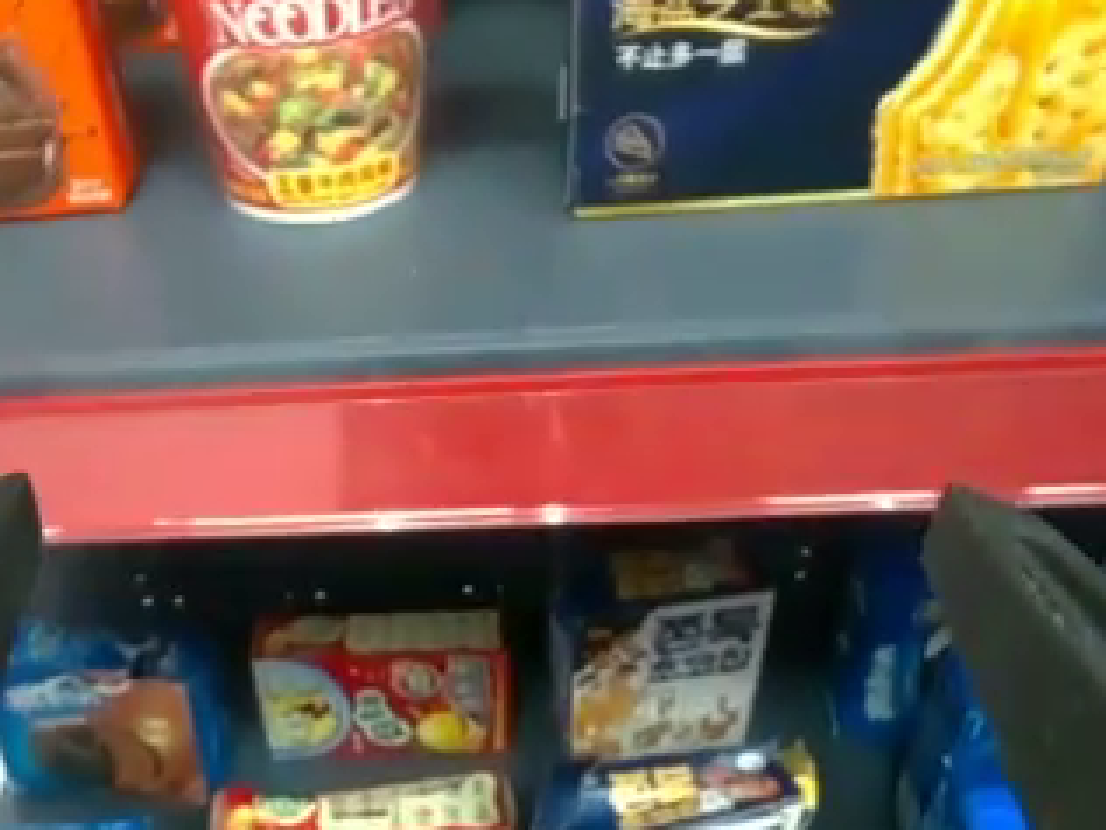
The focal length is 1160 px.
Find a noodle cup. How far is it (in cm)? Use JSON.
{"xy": [302, 12], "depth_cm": 31.7}
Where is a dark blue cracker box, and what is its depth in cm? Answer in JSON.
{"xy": [106, 712], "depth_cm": 68.2}
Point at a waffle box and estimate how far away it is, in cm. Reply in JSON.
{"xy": [799, 68], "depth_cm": 32.8}
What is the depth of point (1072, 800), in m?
0.10
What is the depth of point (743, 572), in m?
0.61
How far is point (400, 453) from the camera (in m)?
0.32
